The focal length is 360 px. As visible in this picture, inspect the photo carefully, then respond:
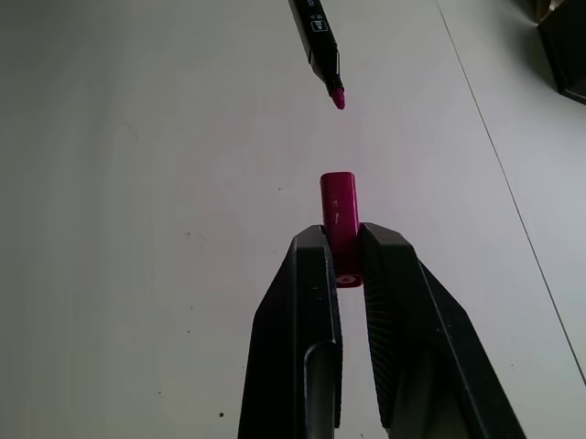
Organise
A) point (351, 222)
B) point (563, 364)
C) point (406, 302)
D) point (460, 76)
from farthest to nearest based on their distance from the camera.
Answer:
point (460, 76) → point (563, 364) → point (351, 222) → point (406, 302)

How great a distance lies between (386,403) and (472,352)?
20 millimetres

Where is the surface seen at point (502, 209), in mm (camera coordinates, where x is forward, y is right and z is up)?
(273, 163, 7)

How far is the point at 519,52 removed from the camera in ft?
1.28

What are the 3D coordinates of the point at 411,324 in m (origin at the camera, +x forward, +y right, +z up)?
(0.062, 0.021, -0.018)

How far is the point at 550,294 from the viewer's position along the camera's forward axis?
0.823ft

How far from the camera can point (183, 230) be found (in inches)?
8.17

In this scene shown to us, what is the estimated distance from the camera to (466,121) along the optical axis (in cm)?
30.7

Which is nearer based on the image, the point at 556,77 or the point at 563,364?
the point at 563,364

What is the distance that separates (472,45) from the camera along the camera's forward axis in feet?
1.19

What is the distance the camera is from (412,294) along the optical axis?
0.07 m

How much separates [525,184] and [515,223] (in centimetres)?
4.0

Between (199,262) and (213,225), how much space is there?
24 mm

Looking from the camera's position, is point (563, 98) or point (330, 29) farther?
point (563, 98)

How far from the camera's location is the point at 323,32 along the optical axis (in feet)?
0.39

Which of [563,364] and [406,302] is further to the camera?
[563,364]

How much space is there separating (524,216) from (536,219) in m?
0.01

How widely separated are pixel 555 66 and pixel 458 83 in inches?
5.23

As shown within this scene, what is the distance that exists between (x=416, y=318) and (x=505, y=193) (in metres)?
0.27

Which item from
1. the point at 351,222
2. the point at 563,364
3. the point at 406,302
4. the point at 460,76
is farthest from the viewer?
the point at 460,76

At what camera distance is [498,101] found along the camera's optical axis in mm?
332

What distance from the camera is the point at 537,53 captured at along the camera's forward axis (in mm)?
404

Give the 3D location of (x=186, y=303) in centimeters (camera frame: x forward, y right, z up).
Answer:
(19.0, -5.4, -4.4)
